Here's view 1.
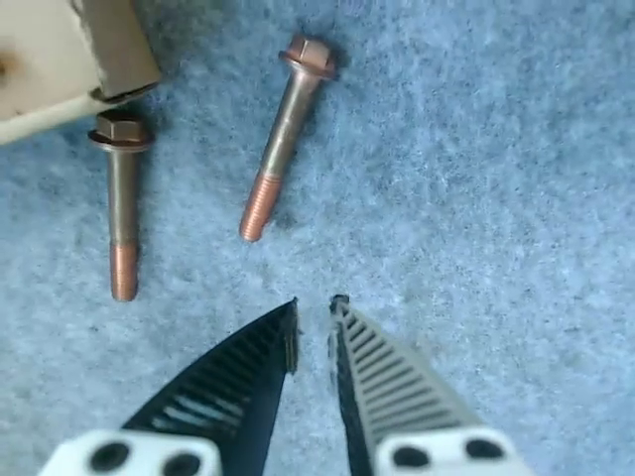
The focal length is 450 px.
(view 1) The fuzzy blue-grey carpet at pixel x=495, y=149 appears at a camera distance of 16 centimetres.
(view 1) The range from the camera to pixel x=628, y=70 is 15 centimetres.
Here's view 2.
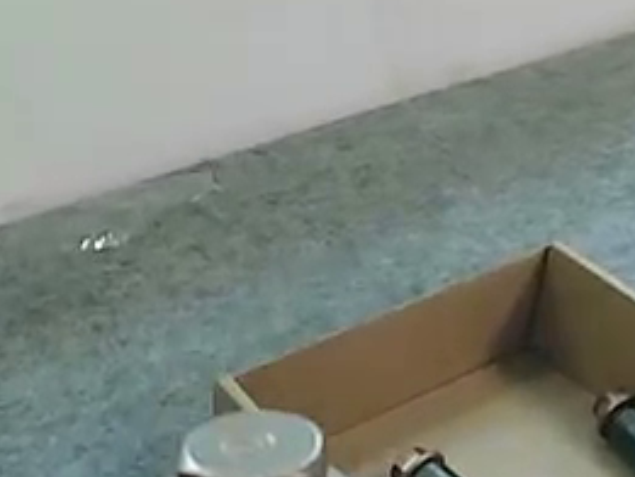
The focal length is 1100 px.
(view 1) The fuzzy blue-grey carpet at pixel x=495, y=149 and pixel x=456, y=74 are 3 centimetres apart.
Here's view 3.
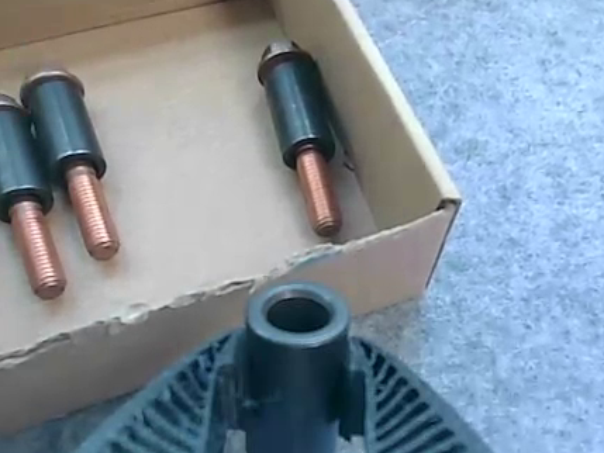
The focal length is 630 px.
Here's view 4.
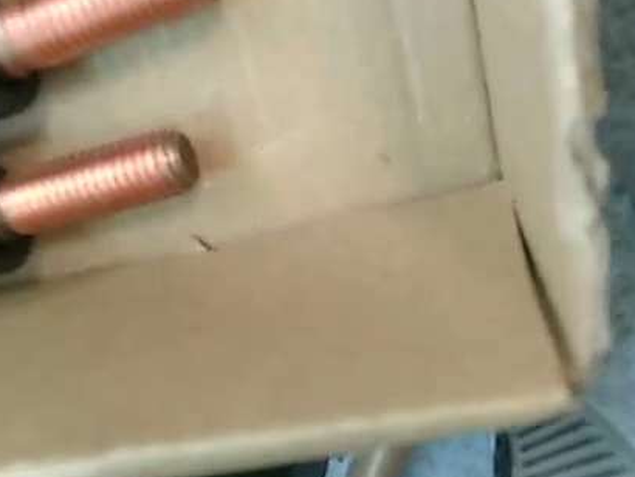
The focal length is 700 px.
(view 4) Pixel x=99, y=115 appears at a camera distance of 13 centimetres.
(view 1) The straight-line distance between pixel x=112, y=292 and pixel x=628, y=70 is 21 centimetres.
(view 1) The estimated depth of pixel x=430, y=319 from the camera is 20 centimetres.
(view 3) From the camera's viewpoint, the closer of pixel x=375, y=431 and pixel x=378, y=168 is pixel x=375, y=431.
